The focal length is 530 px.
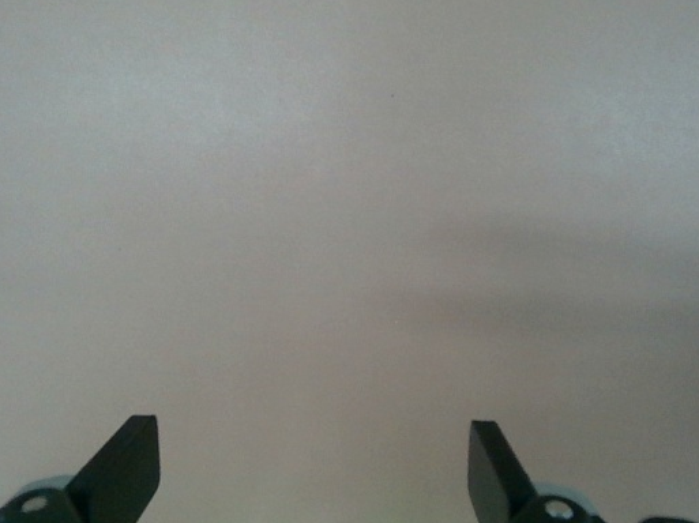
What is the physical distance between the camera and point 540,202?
625 millimetres

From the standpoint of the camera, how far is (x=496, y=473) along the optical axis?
0.12 metres

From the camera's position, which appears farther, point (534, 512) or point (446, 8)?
point (446, 8)

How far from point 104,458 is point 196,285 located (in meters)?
0.54

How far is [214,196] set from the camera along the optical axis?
0.63m

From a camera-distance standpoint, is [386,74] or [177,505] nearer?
[386,74]

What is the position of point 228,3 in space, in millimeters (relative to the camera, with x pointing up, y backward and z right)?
(296, -595, -139)

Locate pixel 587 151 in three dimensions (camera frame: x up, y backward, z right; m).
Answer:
(0.129, -0.614, 0.279)

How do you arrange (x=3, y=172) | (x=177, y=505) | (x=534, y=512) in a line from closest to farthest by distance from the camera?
(x=534, y=512) → (x=3, y=172) → (x=177, y=505)

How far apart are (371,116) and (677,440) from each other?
556mm

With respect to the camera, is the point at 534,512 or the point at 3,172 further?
the point at 3,172

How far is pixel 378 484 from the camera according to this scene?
69.0 centimetres

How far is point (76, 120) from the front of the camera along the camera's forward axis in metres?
0.62

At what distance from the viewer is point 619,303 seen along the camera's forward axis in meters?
0.64

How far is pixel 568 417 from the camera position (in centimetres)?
66.6

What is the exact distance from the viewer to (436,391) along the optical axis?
0.67m

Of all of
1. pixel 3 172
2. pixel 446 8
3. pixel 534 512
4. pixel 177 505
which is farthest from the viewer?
pixel 177 505

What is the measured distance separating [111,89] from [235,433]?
452 mm

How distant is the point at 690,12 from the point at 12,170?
0.81m

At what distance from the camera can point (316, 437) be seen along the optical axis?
2.237 feet

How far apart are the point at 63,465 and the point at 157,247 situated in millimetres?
325

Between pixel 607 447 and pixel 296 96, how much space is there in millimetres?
582

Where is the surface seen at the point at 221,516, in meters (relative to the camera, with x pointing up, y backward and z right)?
(-0.340, -0.705, -0.170)
